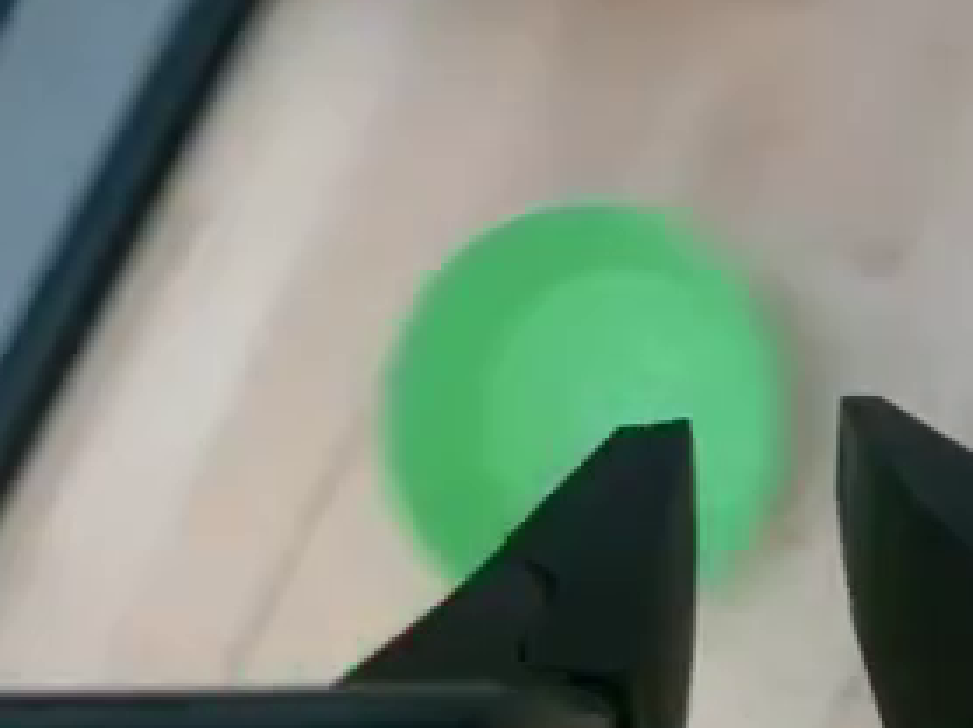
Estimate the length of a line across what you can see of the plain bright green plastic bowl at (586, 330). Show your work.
Physical size ~ 13.1 cm
Edges: (389, 395), (781, 390)
Apparent size = sqrt((781 - 389)**2 + (395 - 390)**2) = 392 px
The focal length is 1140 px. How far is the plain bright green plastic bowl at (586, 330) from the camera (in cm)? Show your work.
Depth = focal length * physical size / apparent size = 1140 * 13.1 / 392 = 38.1 cm
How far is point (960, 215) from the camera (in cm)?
34.8
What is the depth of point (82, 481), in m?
0.437
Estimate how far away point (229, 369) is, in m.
0.422
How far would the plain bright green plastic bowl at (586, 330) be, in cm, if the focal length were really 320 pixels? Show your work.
Depth = focal length * physical size / apparent size = 320 * 13.1 / 392 = 10.7 cm
